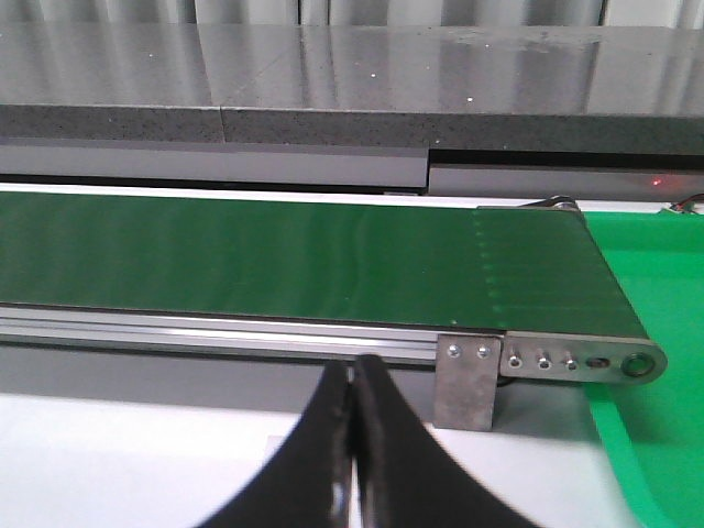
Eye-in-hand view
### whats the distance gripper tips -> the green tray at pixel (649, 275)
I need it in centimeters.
roughly 41.1 cm

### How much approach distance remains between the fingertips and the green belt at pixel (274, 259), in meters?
roughly 0.232 m

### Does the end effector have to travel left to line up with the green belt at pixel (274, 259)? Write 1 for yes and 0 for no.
1

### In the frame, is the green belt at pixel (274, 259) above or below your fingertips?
above

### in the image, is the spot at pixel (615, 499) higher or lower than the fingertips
lower

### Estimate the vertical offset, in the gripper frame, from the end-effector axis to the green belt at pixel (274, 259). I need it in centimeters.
down: 5.7 cm

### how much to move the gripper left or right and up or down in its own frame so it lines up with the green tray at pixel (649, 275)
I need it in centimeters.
right: 24.7 cm, down: 10.5 cm

